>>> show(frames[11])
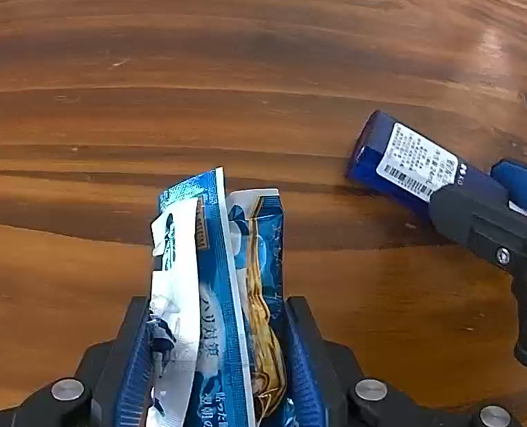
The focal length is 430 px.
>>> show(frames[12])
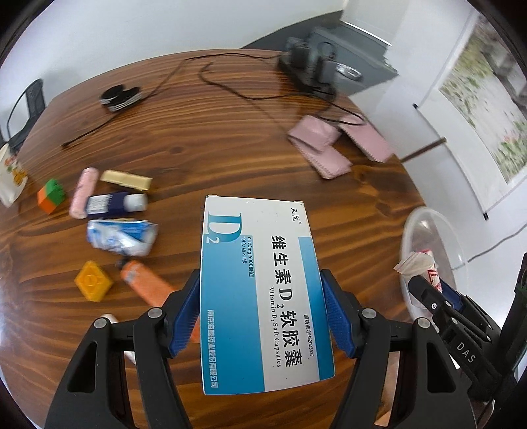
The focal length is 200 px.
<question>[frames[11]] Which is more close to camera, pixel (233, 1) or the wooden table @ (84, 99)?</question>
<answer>wooden table @ (84, 99)</answer>
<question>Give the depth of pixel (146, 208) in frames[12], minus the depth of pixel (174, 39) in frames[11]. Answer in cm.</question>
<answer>4.1</answer>
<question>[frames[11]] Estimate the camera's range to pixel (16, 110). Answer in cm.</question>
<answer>15.6</answer>
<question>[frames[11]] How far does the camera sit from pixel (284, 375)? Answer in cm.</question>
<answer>10.4</answer>
